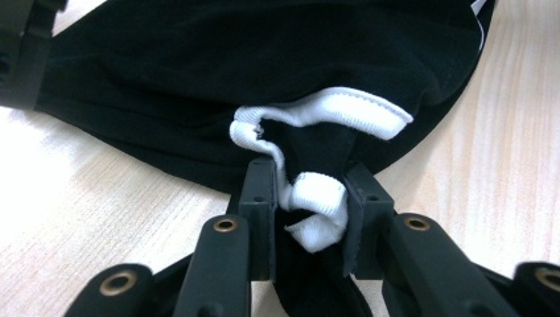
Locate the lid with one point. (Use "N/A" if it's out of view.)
N/A
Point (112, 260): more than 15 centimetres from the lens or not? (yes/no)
no
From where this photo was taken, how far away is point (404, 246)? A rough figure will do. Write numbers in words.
six centimetres
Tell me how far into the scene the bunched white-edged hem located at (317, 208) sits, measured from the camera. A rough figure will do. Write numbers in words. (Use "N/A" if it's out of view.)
eight centimetres
